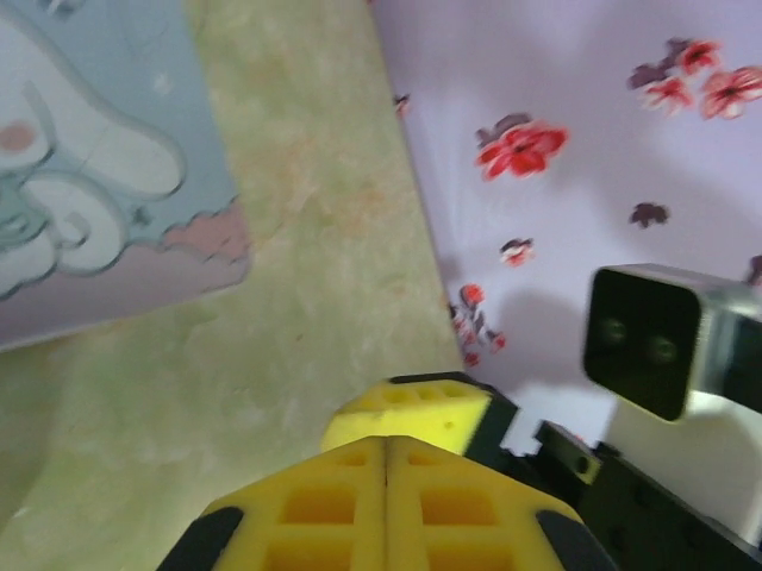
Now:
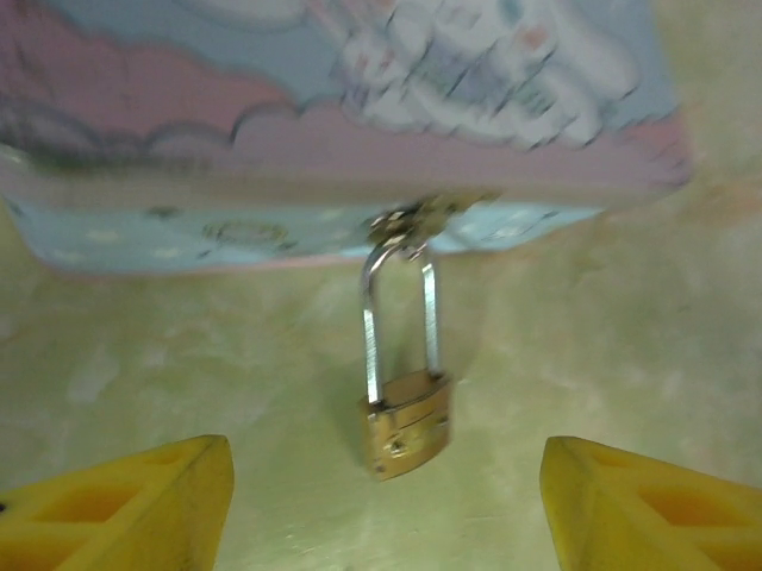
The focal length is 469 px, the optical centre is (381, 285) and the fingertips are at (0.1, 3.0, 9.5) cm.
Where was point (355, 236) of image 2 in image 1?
out of view
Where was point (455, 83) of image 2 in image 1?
out of view
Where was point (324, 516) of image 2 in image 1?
out of view
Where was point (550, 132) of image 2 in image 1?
[41, 266]
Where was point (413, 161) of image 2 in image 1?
out of view
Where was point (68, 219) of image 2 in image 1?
out of view
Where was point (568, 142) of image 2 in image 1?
[75, 269]
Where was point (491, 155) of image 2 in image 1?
out of view
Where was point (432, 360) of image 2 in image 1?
out of view
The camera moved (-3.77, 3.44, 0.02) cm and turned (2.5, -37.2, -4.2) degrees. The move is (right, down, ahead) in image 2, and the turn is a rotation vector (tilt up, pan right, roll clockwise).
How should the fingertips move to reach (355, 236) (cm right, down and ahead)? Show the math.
Same point in image 1: out of view, so can't triangulate
Depth by eye ≈ 12.5 cm
Right of the camera = (x - centre x) · depth / focal length = (355 - 381) · 12.5 / 469 = -0.7 cm
Down from the camera = (y - centre y) · depth / focal length = (236 - 285) · 12.5 / 469 = -1.3 cm
Offset = (right, down, depth) - fingertips = (-0.7, -1.3, 12.5) - (0.1, 3.0, 9.5) = (-0.8, -4.3, 3.0) cm
Between the fingers? no
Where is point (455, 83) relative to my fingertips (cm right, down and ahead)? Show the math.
Same point in image 1: out of view, so can't triangulate
Depth by eye ≈ 9.6 cm
Right of the camera = (x - centre x) · depth / focal length = (455 - 381) · 9.6 / 469 = 1.5 cm
Down from the camera = (y - centre y) · depth / focal length = (83 - 285) · 9.6 / 469 = -4.1 cm
Offset = (right, down, depth) - fingertips = (1.5, -4.1, 9.6) - (0.1, 3.0, 9.5) = (1.4, -7.1, 0.1) cm
Between the fingers? no
